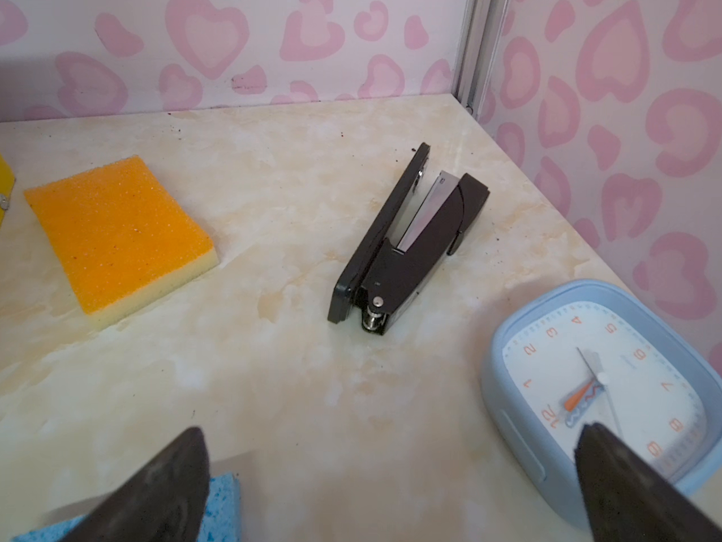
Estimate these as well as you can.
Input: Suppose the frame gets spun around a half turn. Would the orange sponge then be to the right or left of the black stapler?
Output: Right.
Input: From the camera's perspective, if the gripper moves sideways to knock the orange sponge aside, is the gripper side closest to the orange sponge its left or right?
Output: Left.
